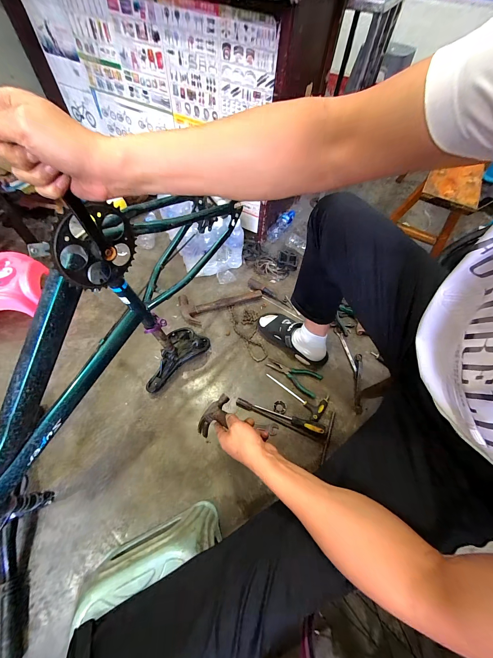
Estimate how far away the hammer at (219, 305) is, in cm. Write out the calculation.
Edges: (178, 301), (262, 296)
Actual size parallel to the image plane ≈ 32.8 cm
Size in the image = √((262 − 178)² + (301 − 296)²) = 84 px
Focal length ≈ 250 px
Distance from the camera = focal length × actual size ÷ size in the image = 250 × 32.8 ÷ 84 = 97.6 cm
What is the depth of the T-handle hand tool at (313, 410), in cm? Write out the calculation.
Edges: (266, 375), (328, 402)
Actual size parallel to the image plane ≈ 21.9 cm
Size in the image = √((328 − 266)² + (402 − 375)²) = 68 px
Distance from the camera = focal length × actual size ÷ size in the image = 250 × 21.9 ÷ 68 = 80.5 cm
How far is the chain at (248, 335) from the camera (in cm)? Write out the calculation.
Edges: (244, 306), (256, 362)
Actual size parallel to the image plane ≈ 21.3 cm
Size in the image = √((256 − 244)² + (362 − 306)²) = 57 px
Distance from the camera = focal length × actual size ÷ size in the image = 250 × 21.3 ÷ 57 = 93.4 cm
